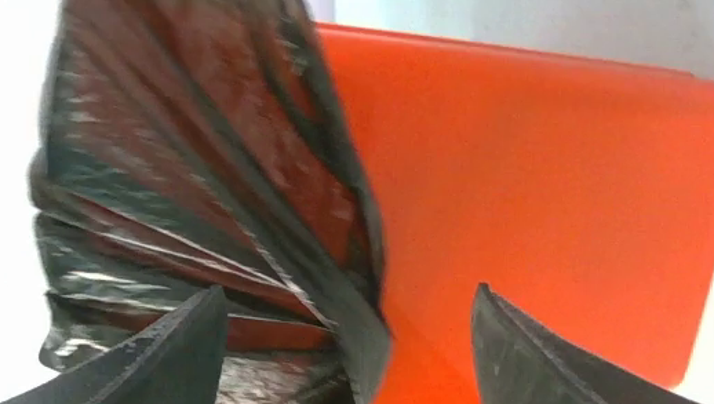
Point <682, 22> or point <539, 247>, which one's closer?
[A] point <539, 247>
[B] point <682, 22>
Answer:
[A]
Point <586, 199> or point <269, 75>, which one's closer?
[A] point <269, 75>
[B] point <586, 199>
Answer:
[A]
How far does point <682, 22> sit from point <338, 146>?
[A] 12.3 in
[B] 5.7 in
Answer:
[A]
is point <338, 146> closer than 20 in to the camera
[A] Yes
[B] No
Answer:
[A]
Give the depth of point <181, 248> relative to the camera.
[A] 37.1 in
[B] 17.6 in
[C] 8.3 in
[D] 4.0 in
Answer:
[C]
Checking: how far is point <539, 247> from point <181, 248>?
[A] 13.9 in
[B] 7.4 in
[C] 26.0 in
Answer:
[B]
dist point <80, 4> to point <269, 75>?
[A] 7.0 in
[B] 2.5 in
[C] 4.2 in
[D] 11.6 in
Answer:
[B]
